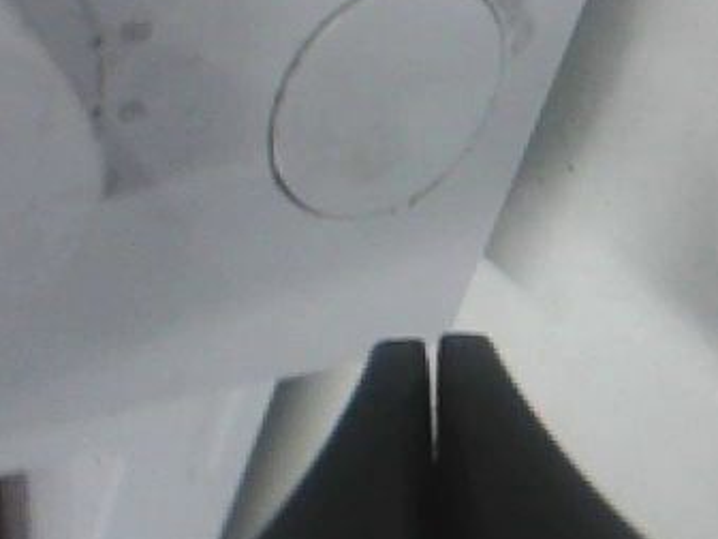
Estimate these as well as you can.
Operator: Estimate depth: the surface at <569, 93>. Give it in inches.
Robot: 6.4 inches
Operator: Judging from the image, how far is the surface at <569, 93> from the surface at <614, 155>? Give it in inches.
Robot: 0.5 inches
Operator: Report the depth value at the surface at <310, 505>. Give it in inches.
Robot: 3.4 inches
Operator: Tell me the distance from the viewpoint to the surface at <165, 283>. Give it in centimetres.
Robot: 12.6 centimetres
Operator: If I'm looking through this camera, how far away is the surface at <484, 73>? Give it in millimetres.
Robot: 132 millimetres
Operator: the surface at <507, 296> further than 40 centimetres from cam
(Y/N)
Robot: N
